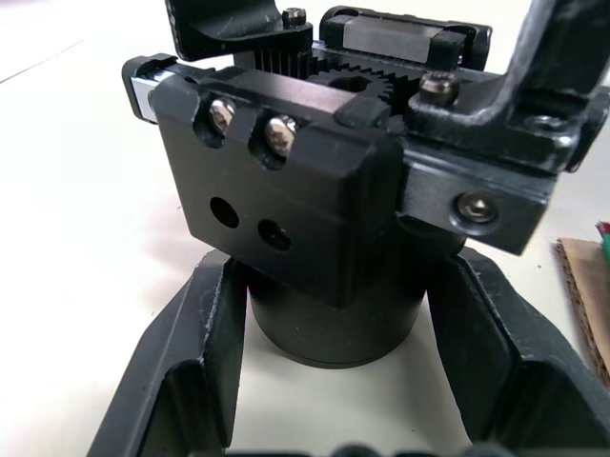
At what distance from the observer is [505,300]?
6.4 centimetres

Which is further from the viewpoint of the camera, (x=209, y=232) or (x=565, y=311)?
(x=565, y=311)

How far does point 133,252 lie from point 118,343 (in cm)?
3.1

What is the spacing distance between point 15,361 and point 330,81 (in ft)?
0.33

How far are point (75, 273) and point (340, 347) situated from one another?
85mm

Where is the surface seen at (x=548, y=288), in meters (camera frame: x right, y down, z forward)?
(0.070, 0.018, 0.108)

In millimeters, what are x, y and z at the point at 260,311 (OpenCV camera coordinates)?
(-11, 20, 87)

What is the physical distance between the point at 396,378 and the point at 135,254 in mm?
85

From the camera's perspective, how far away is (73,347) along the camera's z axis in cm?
9.5

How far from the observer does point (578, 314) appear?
0.332ft

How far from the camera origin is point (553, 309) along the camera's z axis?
0.337 feet

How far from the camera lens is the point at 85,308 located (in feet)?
0.34

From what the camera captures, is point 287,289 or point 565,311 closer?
point 287,289

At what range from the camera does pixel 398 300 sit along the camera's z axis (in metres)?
0.07

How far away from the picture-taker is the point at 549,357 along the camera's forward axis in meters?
0.06

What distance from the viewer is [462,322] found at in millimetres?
70

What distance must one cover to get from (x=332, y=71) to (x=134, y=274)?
83 mm

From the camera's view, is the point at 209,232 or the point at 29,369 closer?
the point at 209,232

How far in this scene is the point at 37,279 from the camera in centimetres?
11.1

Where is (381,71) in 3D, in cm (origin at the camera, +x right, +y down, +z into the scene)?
(1.4, -2.8, 6.8)

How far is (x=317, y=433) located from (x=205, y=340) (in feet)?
0.13
